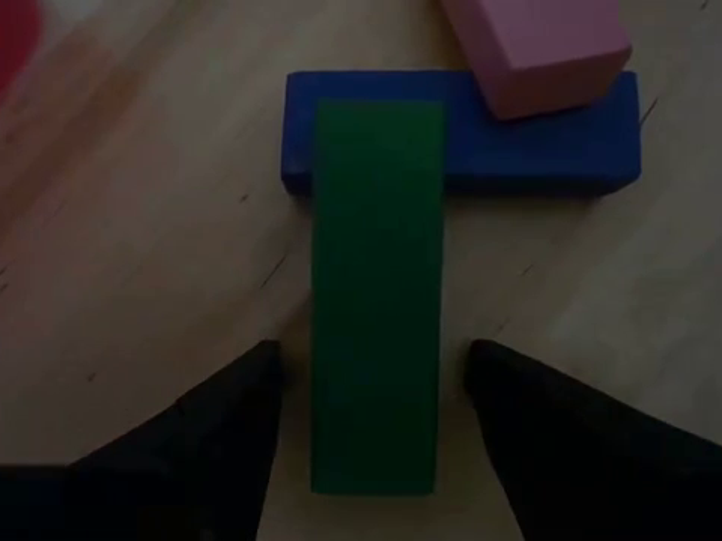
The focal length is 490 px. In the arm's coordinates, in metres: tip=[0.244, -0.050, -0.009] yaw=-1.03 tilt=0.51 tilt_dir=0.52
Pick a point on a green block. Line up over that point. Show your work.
Green block: pixel (373, 271)
Spot straight below the gripper: (377, 359)
Offset right in the image ≈ -0.002 m
Offset up in the image ≈ 0.016 m
Image right, in the arm's axes = (cos(yaw), sin(yaw)) = (cos(-1.03), sin(-1.03)) = (0.515, -0.857)
Image up, in the arm's axes = (-sin(yaw), cos(yaw)) = (0.857, 0.515)
Move = offset right * image right + offset up * image up = -0.002 * (0.515, -0.857) + 0.016 * (0.857, 0.515) = (0.013, 0.010) m
Goal = tip + move = (0.244, -0.050) + (0.013, 0.010) = (0.257, -0.040) m
Length of the move = sqrt(0.013^2 + 0.010^2) = 0.016 m
Lined up to begin with (within 0.02 m)? 0.016 < 0.02, so yes
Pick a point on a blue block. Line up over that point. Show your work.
Blue block: pixel (527, 143)
Spot straight below the gripper: (377, 359)
Offset right in the image ≈ 0.032 m
Offset up in the image ≈ 0.045 m
Image right, in the arm's axes = (cos(yaw), sin(yaw)) = (cos(-1.03), sin(-1.03)) = (0.515, -0.857)
Image up, in the arm's axes = (-sin(yaw), cos(yaw)) = (0.857, 0.515)
Move = offset right * image right + offset up * image up = 0.032 * (0.515, -0.857) + 0.045 * (0.857, 0.515) = (0.055, -0.004) m
Goal = tip + move = (0.244, -0.050) + (0.055, -0.004) = (0.299, -0.054) m
Length of the move = sqrt(0.055^2 + (-0.004)^2) = 0.055 m
Lined up to begin with (within 0.02 m)? 0.055 >= 0.02, so no
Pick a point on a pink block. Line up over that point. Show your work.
Pink block: pixel (533, 44)
Spot straight below the gripper: (377, 359)
Offset right in the image ≈ 0.028 m
Offset up in the image ≈ 0.058 m
Image right, in the arm's axes = (cos(yaw), sin(yaw)) = (cos(-1.03), sin(-1.03)) = (0.515, -0.857)
Image up, in the arm's axes = (-sin(yaw), cos(yaw)) = (0.857, 0.515)
Move = offset right * image right + offset up * image up = 0.028 * (0.515, -0.857) + 0.058 * (0.857, 0.515) = (0.064, 0.006) m
Goal = tip + move = (0.244, -0.050) + (0.064, 0.006) = (0.308, -0.044) m
Length of the move = sqrt(0.064^2 + 0.006^2) = 0.064 m
Lined up to begin with (within 0.02 m)? 0.064 >= 0.02, so no
